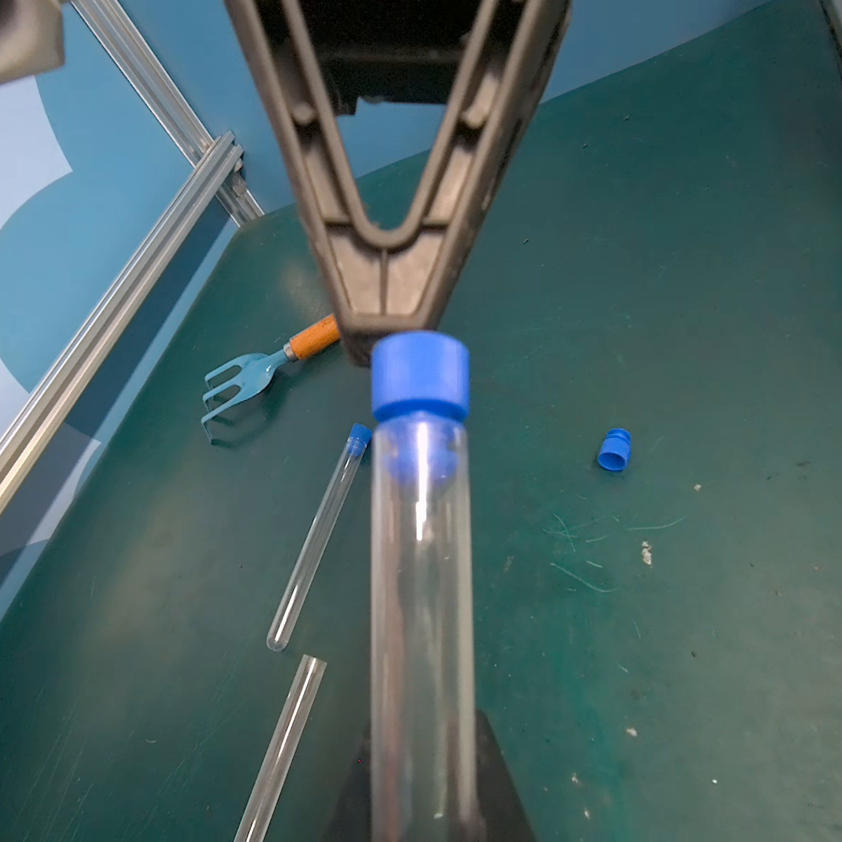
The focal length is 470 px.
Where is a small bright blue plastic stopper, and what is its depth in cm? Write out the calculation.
Location: (420, 376)
Edges: (372, 377), (469, 376)
Size in pixels = sqrt((469 - 372)**2 + (377 - 376)**2) = 97 px
Physical size ~ 1.5 cm
Distance = focal length * physical size / size in pixels = 470 * 1.5 / 97 = 7.3 cm
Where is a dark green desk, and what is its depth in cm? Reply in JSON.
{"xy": [703, 657], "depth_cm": 20.4}
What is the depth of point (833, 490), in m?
0.216
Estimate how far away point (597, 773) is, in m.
0.199
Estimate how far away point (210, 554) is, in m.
0.367
